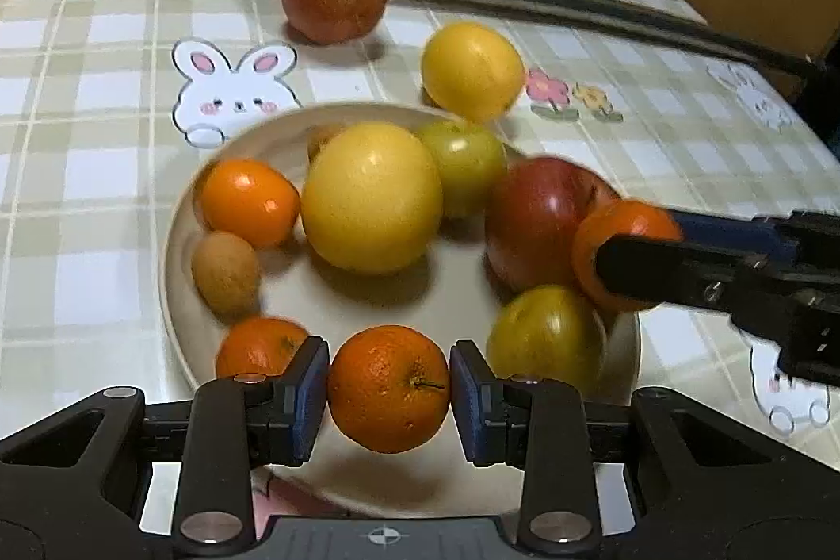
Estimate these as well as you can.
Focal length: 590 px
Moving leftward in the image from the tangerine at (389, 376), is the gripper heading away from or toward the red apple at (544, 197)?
away from
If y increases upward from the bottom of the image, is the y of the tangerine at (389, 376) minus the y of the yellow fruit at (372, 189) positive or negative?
negative
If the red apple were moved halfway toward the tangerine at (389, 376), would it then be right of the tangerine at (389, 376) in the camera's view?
yes
